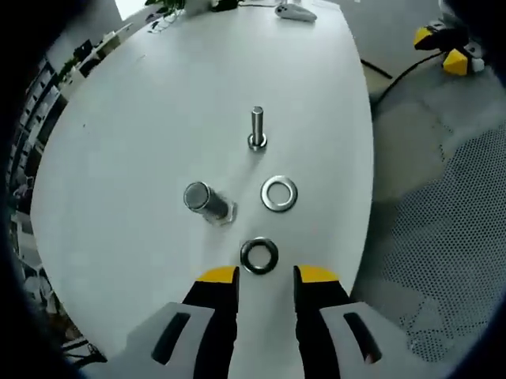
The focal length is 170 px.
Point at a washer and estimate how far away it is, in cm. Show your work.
Pixel: (280, 179)
Edge pixels: (279, 175), (279, 212)
Apparent size = 212 - 175 = 37 px
Actual size ~ 3.7 cm
Distance from the camera = focal length * actual size / apparent size = 170 * 3.7 / 37 = 17.0 cm
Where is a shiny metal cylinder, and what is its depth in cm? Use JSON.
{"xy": [201, 199], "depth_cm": 9.7}
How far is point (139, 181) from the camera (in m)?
0.169
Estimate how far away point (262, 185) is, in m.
0.171
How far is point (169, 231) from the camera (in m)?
0.156
